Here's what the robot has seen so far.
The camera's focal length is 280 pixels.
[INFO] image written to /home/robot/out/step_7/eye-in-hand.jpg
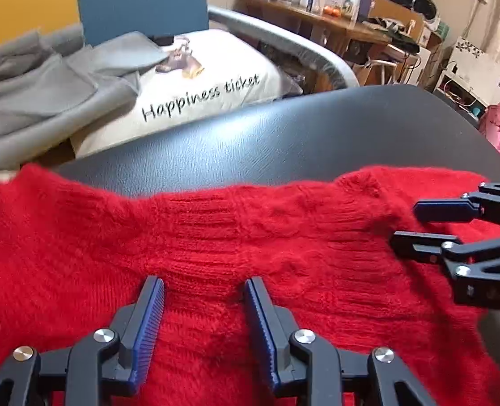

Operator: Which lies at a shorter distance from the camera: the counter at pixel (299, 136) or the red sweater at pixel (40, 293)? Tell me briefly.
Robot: The red sweater is nearer.
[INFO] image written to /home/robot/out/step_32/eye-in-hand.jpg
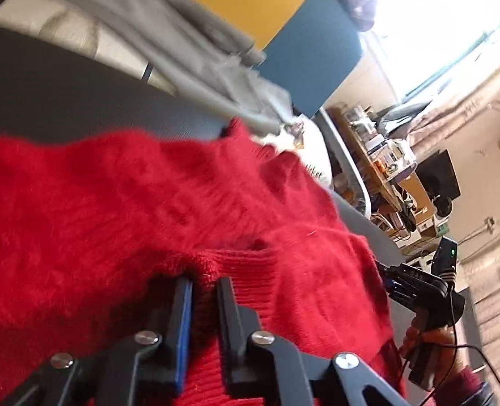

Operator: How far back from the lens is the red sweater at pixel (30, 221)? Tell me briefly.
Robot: It's about 3.8 inches away.
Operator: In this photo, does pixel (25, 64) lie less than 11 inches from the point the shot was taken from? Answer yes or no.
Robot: yes
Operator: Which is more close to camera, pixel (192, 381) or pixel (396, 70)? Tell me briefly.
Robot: Pixel (192, 381) is closer.
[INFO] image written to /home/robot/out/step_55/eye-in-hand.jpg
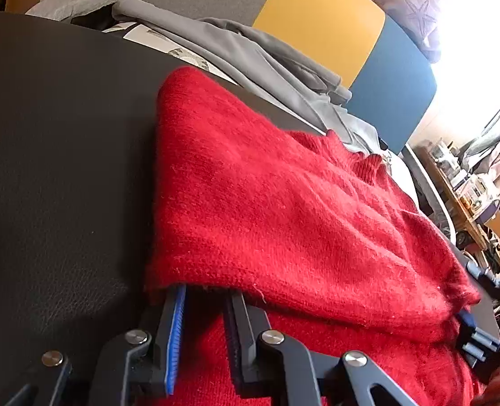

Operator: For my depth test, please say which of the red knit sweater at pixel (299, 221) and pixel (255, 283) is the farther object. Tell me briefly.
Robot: The red knit sweater at pixel (299, 221) lies farther out.
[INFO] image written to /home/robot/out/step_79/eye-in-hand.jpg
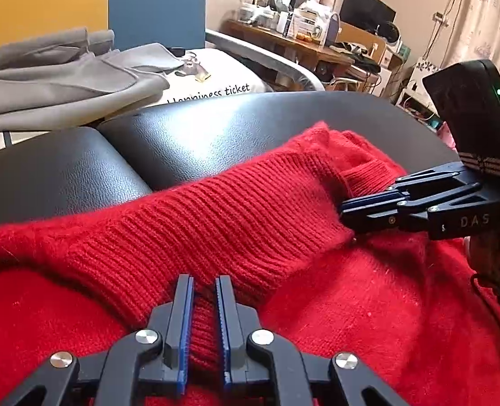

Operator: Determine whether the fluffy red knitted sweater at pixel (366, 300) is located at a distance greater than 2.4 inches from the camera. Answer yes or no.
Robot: yes
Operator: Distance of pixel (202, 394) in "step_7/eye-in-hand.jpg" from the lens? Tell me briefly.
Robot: I'd estimate 3.5 inches.
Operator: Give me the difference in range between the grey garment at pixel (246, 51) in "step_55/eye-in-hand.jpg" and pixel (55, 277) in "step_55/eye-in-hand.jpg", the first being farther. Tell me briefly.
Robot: Something like 20.0 inches.
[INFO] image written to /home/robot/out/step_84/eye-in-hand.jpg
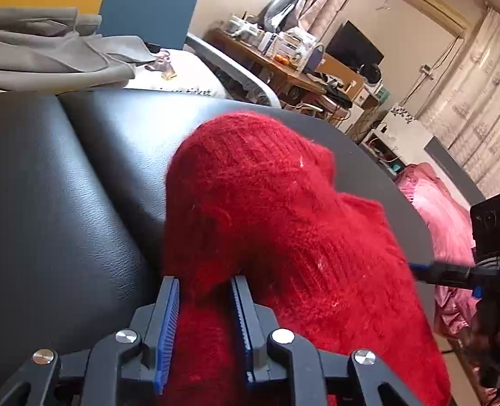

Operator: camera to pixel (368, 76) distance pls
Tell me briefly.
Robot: Estimated at 92.1 inches.
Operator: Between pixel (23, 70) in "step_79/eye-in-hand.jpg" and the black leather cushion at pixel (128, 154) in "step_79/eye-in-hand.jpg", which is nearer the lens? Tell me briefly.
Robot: The black leather cushion at pixel (128, 154) in "step_79/eye-in-hand.jpg" sits closer.
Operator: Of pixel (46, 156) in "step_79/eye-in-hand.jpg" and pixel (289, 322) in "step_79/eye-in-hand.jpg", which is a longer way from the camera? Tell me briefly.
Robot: It's pixel (46, 156) in "step_79/eye-in-hand.jpg".
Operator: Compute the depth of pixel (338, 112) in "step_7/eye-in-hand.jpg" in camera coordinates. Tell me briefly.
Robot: Pixel (338, 112) in "step_7/eye-in-hand.jpg" sits about 12.2 inches away.
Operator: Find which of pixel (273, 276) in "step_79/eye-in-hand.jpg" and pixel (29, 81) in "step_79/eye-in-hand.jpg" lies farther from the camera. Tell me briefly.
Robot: pixel (29, 81) in "step_79/eye-in-hand.jpg"
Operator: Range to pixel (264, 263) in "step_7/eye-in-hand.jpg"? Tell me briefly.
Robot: Estimated at 5.3 inches.
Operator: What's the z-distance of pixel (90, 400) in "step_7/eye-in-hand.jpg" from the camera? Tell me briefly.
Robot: That's 1.7 inches.
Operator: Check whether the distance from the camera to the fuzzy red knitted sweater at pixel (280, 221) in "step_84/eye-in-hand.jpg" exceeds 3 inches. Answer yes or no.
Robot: yes
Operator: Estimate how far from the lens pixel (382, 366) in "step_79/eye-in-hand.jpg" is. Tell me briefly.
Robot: 4.1 inches from the camera.
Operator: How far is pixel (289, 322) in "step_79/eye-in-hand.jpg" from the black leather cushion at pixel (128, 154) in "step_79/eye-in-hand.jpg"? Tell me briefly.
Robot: I get 7.6 inches.
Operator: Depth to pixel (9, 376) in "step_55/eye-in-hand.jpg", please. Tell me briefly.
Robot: About 2.3 inches from the camera.
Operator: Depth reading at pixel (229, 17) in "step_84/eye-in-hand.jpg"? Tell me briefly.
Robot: 49.6 inches or so.
